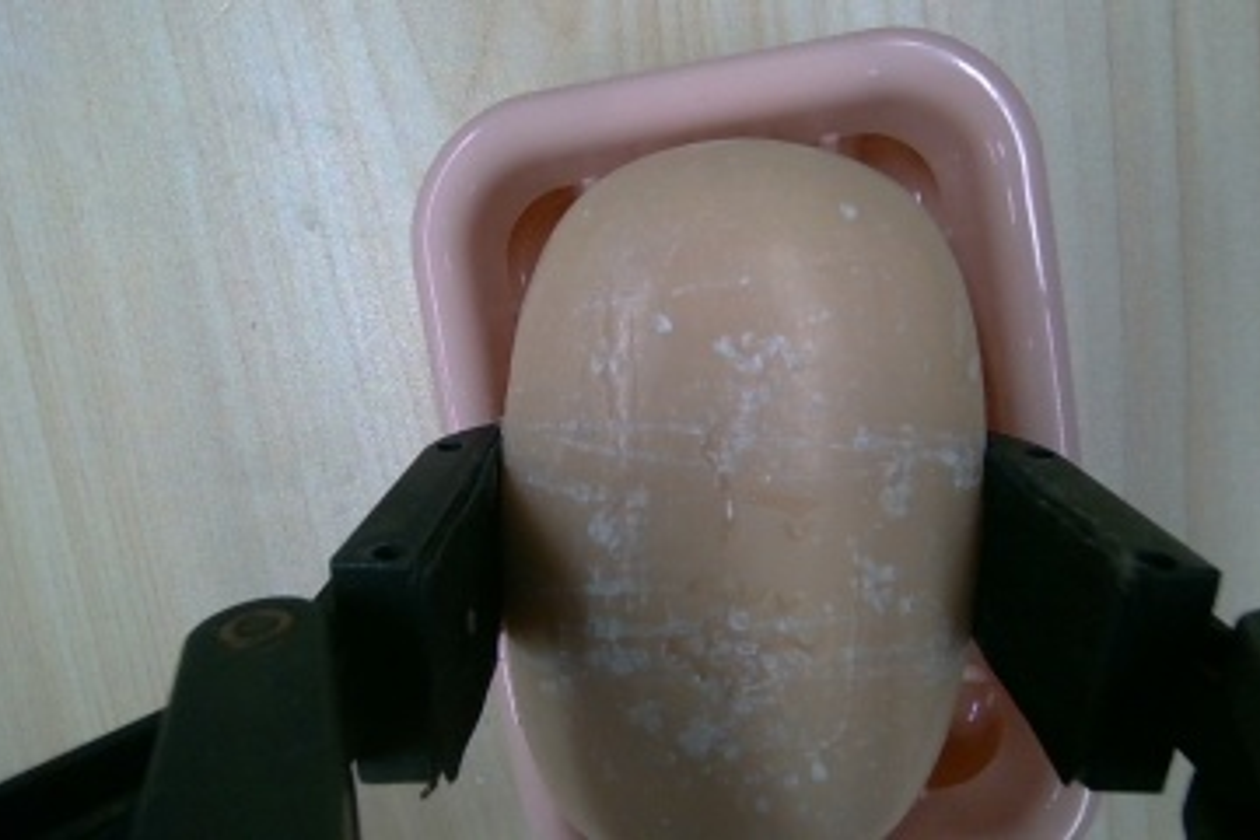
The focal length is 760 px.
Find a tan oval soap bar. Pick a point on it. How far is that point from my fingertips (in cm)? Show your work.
Where the fingertips would meet: pixel (716, 463), depth ≈ 11.2 cm
Tan oval soap bar: pixel (740, 509), depth ≈ 7.3 cm
Forward = object depth - fingertip depth = 7.3 - 11.2 = -3.9 cm
Right of the fingertips ≈ -0.1 cm
Down from the fingertips ≈ 0.2 cm
Distance = √(forward² + right² + down²) = √((-3.9)² + (-0.1)² + 0.2²) = 3.9 cm
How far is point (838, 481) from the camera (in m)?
0.074
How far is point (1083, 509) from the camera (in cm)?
7.4
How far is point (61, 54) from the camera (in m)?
0.132
